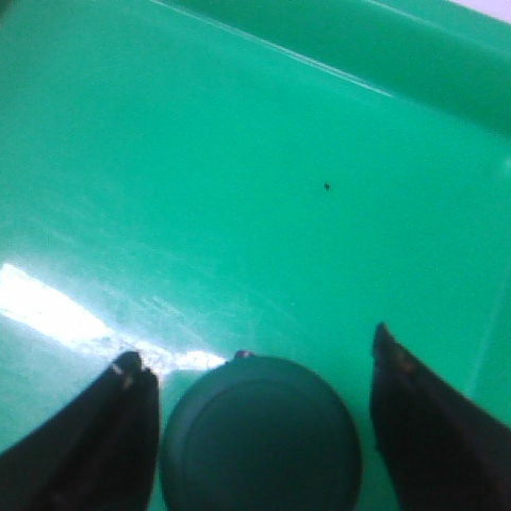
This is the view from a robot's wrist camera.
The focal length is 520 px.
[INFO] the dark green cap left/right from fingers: 0.1 cm to the left
